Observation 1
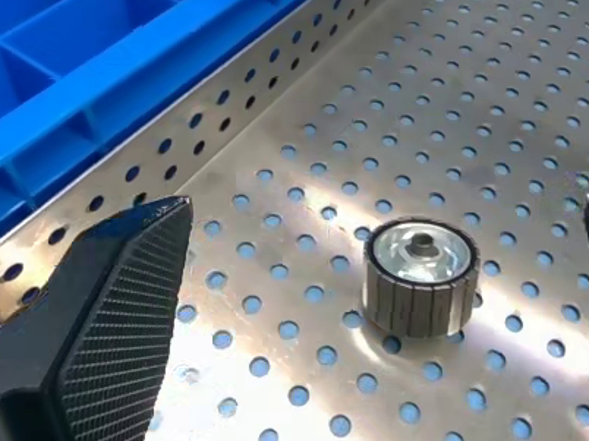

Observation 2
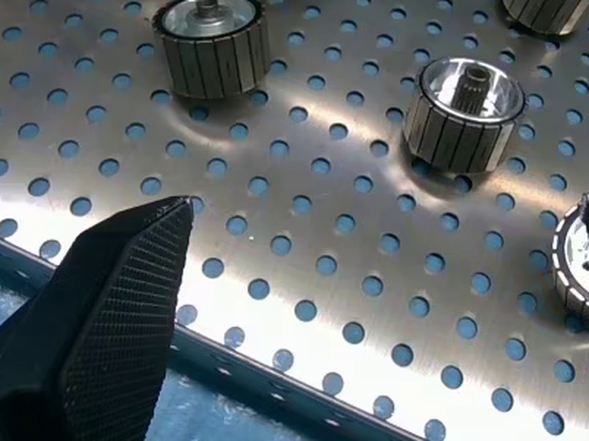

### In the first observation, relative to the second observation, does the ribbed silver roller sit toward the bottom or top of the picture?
bottom

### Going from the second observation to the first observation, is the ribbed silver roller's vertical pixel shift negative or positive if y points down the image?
positive

